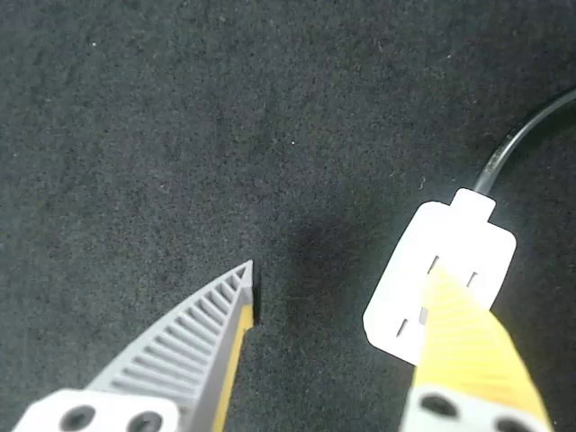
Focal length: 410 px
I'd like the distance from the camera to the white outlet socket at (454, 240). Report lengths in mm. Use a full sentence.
The white outlet socket at (454, 240) sits 117mm from the camera.

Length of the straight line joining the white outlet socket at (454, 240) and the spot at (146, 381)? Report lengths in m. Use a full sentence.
Between the white outlet socket at (454, 240) and the spot at (146, 381), the distance is 0.088m.

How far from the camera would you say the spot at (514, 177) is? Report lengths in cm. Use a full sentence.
Relative to the camera, the spot at (514, 177) sits at a depth of 13.7cm.

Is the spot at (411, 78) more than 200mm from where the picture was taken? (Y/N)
N

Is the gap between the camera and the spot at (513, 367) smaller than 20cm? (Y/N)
Y

